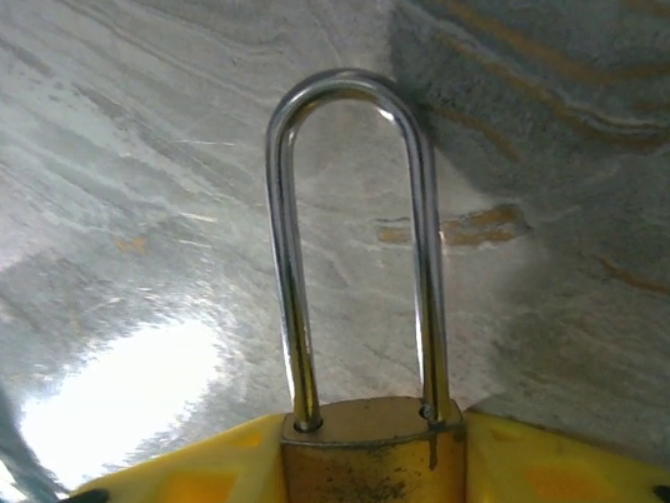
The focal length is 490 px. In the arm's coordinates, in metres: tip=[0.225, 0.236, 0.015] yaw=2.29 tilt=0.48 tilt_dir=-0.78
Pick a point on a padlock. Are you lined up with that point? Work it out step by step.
Padlock: at (374, 483)
Where the gripper would land: (383, 437)
Offset right in the image ≈ 0.006 m
Offset up in the image ≈ 0.009 m (measured parallel to the ground, though from here the point appears below the landing spot)
Image right, in the arm's axes = (cos(yaw), sin(yaw)) = (cos(2.29), sin(2.29)) = (-0.659, 0.752)
Image up, in the arm's axes = (-sin(yaw), cos(yaw)) = (-0.752, -0.659)
Move = offset right · image right + offset up · image up = 0.006 · (-0.659, 0.752) + 0.009 · (-0.752, -0.659) = (-0.011, -0.001) m
Goal = tip + move = (0.225, 0.236) + (-0.011, -0.001) = (0.214, 0.235) m
Length of the move = √((-0.011)² + (-0.001)²) = 0.011 m
Lined up (within 0.02 m)? 0.011 < 0.02, so yes
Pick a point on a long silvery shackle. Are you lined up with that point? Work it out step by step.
Long silvery shackle: at (289, 264)
Where the gripper would land: (383, 437)
Offset right in the image ≈ -0.012 m
Offset up in the image ≈ 0.038 m
Image right, in the arm's axes = (cos(yaw), sin(yaw)) = (cos(2.29), sin(2.29)) = (-0.659, 0.752)
Image up, in the arm's axes = (-sin(yaw), cos(yaw)) = (-0.752, -0.659)
Move = offset right · image right + offset up · image up = -0.012 · (-0.659, 0.752) + 0.038 · (-0.752, -0.659) = (-0.021, -0.034) m
Goal = tip + move = (0.225, 0.236) + (-0.021, -0.034) = (0.204, 0.202) m
Length of the move = √((-0.021)² + (-0.034)²) = 0.040 m
Lined up (within 0.02 m)? 0.040 ≥ 0.02, so no
